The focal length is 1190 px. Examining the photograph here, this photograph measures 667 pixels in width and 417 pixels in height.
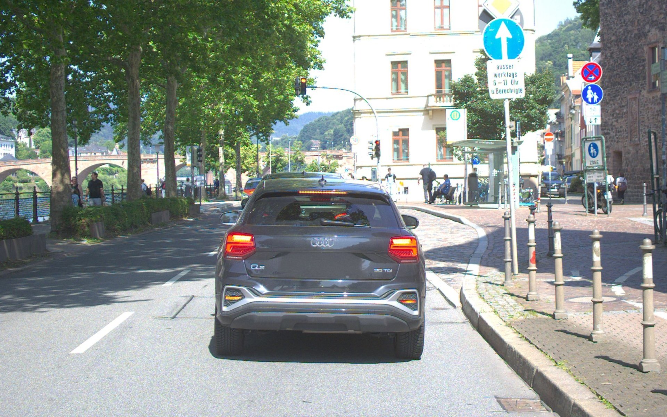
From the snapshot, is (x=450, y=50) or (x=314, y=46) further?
(x=450, y=50)

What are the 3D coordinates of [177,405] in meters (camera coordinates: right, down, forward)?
(-1.05, 1.36, 8.11)

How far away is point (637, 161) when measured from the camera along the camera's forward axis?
5659 centimetres

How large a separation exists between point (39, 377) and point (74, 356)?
3.65ft

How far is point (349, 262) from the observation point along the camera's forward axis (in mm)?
9652

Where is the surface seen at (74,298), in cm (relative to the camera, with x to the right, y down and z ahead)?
(-331, 121, 1539)

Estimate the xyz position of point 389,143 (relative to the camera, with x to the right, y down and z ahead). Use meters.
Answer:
(3.62, -3.74, 73.55)

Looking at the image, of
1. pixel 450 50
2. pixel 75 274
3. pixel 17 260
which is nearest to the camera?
pixel 75 274

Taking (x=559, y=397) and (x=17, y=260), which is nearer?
(x=559, y=397)

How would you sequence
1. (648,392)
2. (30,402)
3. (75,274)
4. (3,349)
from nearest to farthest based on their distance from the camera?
(648,392) → (30,402) → (3,349) → (75,274)

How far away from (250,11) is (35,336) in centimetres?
2829

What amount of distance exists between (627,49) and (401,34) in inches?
746

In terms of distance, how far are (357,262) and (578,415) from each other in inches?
105

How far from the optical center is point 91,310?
1387 centimetres

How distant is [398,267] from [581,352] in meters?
1.58

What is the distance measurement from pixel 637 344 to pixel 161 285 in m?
8.48

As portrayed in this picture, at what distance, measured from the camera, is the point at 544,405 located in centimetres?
840

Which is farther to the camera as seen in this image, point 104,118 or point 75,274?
point 104,118

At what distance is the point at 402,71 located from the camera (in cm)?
7362

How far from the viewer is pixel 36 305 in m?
14.9

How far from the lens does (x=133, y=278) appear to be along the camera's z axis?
18292 mm

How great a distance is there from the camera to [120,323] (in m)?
12.4

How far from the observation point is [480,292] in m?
14.1
